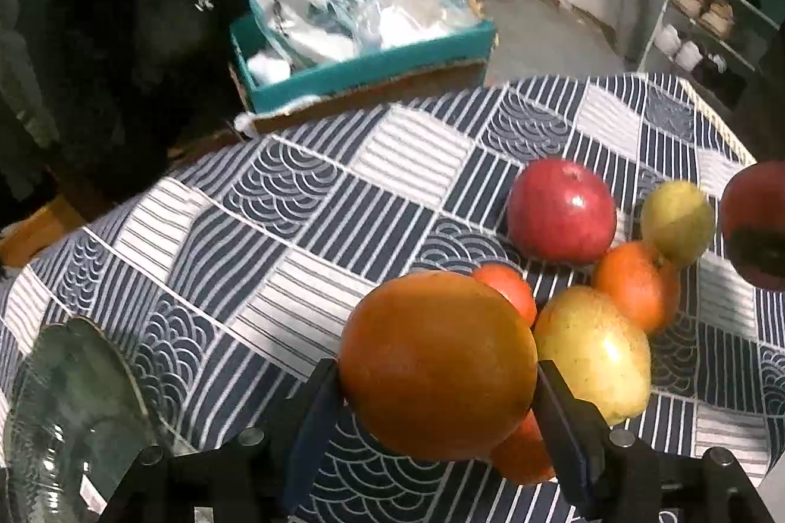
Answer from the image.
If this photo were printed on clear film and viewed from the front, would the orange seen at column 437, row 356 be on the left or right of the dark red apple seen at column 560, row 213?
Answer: Left
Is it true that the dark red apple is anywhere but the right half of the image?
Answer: No
